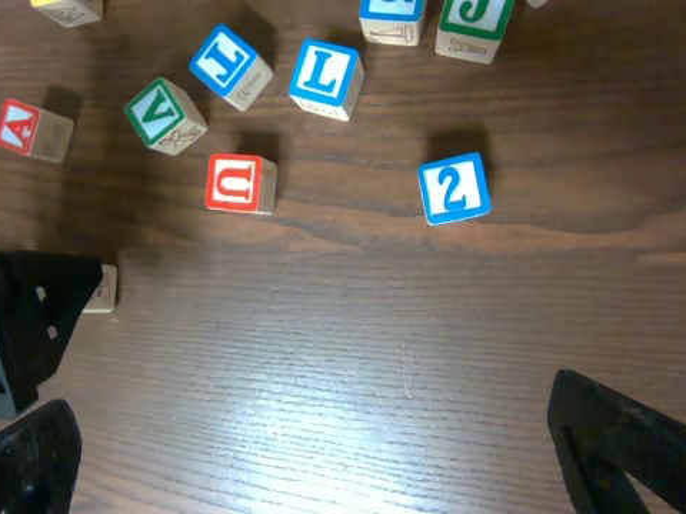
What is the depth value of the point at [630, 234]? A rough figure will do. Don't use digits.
twenty-five centimetres
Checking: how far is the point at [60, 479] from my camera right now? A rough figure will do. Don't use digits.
eight centimetres
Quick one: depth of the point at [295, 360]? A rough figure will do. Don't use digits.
twenty-eight centimetres
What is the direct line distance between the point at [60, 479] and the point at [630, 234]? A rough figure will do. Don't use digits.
twenty-six centimetres
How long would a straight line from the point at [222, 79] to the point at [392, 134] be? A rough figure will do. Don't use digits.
ten centimetres
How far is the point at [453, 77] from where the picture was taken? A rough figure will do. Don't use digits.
twenty-six centimetres
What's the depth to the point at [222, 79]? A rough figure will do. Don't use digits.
twenty-four centimetres
